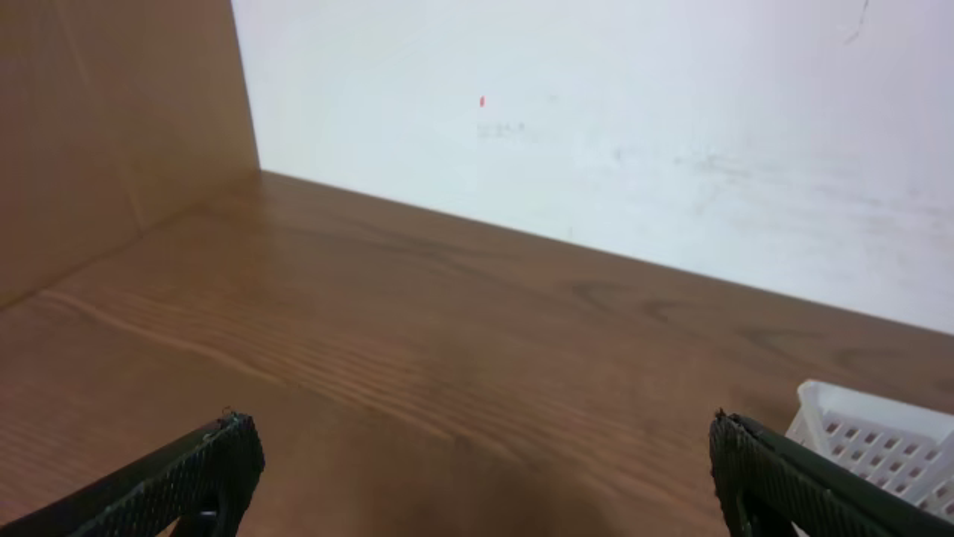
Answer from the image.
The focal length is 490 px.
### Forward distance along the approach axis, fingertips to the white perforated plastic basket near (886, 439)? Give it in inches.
Depth-wise, along the approach, the white perforated plastic basket near (886, 439) lies in front of the fingers by 7.6 inches.

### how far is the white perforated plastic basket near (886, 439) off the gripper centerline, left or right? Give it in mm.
The lateral move that lines the hand up with the white perforated plastic basket near (886, 439) is 301 millimetres right.

